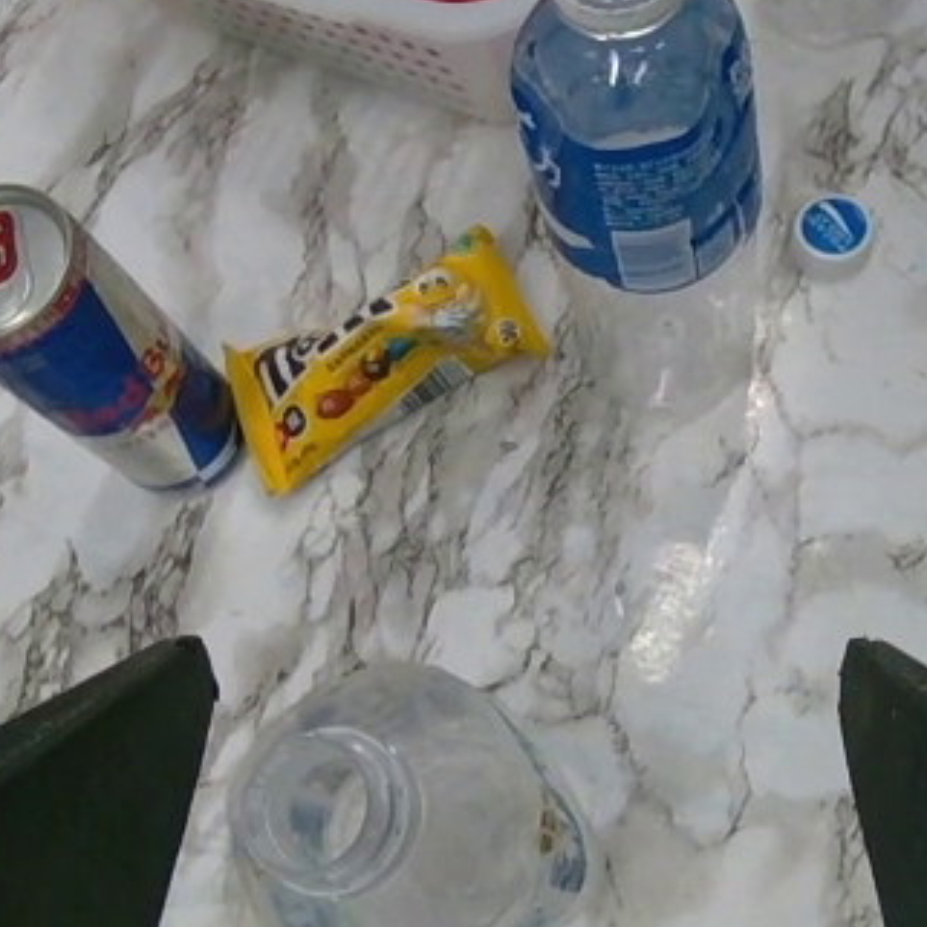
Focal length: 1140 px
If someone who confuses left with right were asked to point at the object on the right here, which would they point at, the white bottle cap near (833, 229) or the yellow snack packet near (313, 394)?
The yellow snack packet.
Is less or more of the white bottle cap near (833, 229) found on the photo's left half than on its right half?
Less.
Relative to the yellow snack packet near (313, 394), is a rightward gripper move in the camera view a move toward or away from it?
Away from.
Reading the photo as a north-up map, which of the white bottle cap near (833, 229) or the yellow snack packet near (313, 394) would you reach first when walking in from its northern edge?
The white bottle cap.
